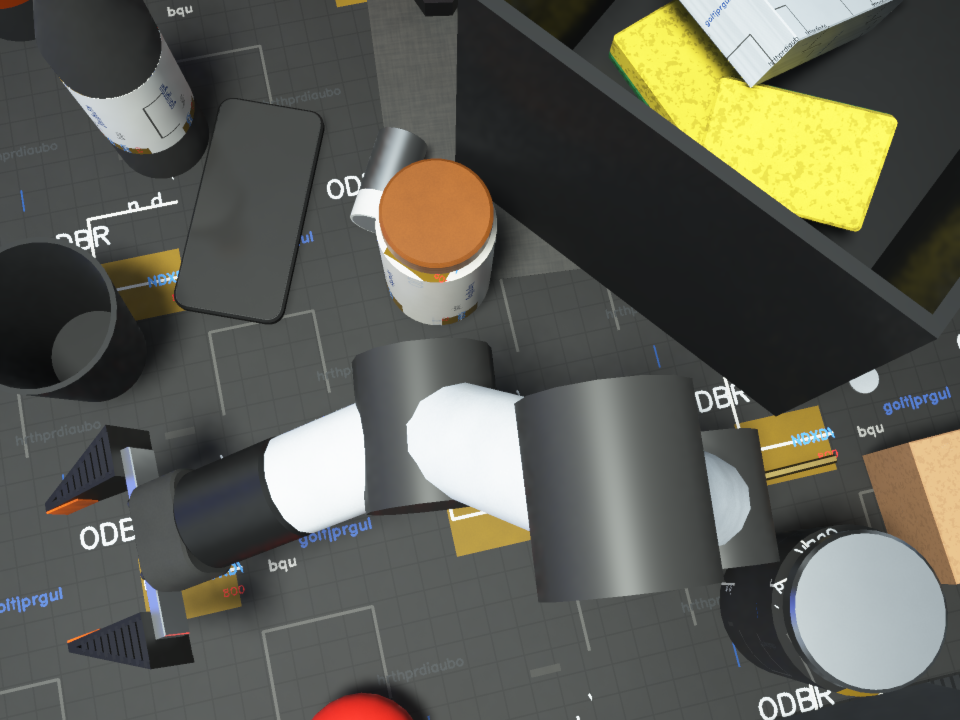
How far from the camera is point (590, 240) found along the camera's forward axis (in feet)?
2.013

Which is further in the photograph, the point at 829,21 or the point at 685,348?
the point at 685,348

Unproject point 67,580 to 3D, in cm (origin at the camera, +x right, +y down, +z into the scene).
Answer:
(-24.8, 13.2, 61.7)

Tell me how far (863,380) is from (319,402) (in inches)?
13.60

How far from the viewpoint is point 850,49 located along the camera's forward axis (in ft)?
2.301

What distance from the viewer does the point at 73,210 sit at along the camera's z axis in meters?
0.665

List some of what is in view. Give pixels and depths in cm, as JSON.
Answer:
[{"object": "sponge", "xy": [801, 148], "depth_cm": 61.0}]

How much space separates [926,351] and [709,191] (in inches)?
11.04

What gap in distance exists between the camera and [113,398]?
2.101ft

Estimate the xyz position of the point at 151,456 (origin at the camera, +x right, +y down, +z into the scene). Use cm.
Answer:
(-16.2, 4.7, 50.6)

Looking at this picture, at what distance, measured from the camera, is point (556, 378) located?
2.138ft

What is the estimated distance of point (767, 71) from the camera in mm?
586

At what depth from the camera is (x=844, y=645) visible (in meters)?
0.498

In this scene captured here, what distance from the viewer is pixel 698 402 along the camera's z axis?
0.651 m

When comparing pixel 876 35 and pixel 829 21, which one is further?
pixel 876 35

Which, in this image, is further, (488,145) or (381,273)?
(381,273)

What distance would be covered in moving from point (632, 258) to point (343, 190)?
20.2 centimetres

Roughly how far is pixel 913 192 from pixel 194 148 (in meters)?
0.471
